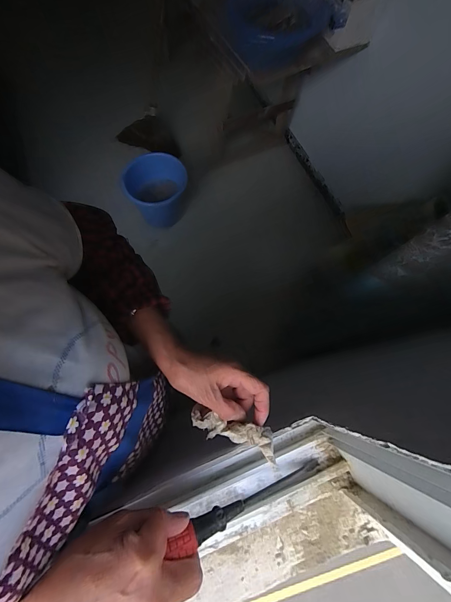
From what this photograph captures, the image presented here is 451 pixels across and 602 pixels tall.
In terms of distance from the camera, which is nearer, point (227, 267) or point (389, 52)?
point (389, 52)

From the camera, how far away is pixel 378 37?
1054mm

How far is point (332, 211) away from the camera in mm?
1496

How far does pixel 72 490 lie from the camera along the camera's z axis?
21.9 centimetres

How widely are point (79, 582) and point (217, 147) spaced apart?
1712 mm

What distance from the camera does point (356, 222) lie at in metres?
1.314

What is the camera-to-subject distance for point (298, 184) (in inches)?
63.29

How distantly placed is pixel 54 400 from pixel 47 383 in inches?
0.48

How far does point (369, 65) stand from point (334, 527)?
1559 mm

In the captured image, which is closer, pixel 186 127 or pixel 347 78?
pixel 347 78

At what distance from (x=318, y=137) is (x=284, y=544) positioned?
5.341 feet

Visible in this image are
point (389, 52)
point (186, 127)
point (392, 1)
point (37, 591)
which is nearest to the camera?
point (37, 591)

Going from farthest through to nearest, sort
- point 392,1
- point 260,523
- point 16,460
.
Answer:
1. point 392,1
2. point 260,523
3. point 16,460

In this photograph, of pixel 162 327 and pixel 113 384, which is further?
pixel 162 327

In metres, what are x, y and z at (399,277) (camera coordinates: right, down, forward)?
(0.338, -0.052, 0.574)

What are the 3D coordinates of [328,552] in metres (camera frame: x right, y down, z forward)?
(0.106, 0.260, 0.334)

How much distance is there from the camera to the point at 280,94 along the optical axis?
1.188 meters

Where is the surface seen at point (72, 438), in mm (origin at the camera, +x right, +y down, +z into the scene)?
(-107, 94, 194)

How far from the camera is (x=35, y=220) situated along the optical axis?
0.206m

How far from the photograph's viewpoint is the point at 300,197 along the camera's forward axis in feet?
5.200

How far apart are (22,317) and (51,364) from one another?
0.038 m

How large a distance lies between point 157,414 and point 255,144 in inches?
62.26

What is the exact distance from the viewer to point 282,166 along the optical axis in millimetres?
1592
